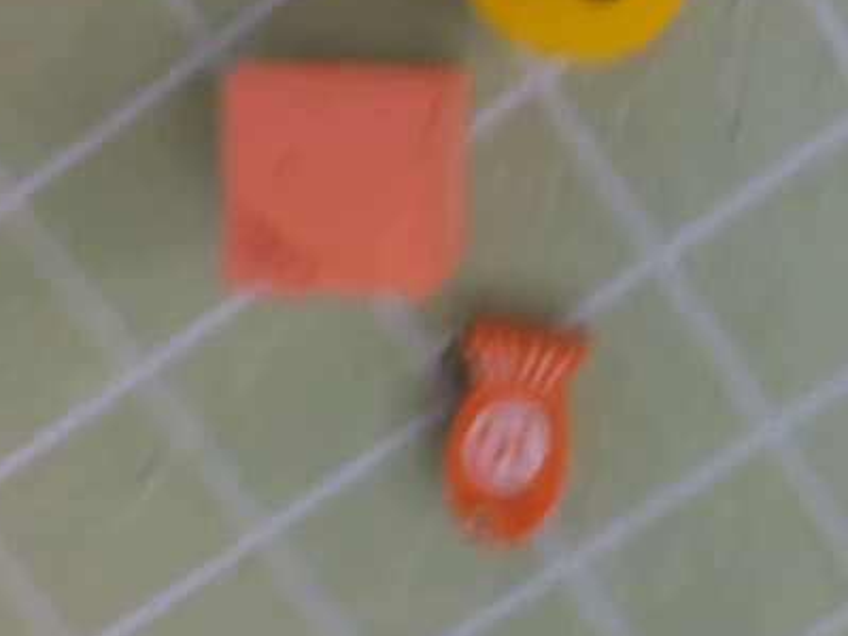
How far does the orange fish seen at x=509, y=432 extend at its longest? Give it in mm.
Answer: Roughly 42mm at its longest.
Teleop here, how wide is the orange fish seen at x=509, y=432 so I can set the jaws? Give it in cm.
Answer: About 2.2cm across.
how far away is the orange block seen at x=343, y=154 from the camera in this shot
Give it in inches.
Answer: The depth is 8.3in.
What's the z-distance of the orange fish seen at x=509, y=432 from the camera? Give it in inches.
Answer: The orange fish seen at x=509, y=432 sits about 9.5in away.
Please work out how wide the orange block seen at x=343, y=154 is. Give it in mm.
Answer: Looks like 42mm.
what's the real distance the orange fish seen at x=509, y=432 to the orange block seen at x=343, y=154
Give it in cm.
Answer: They're about 6.2cm apart.
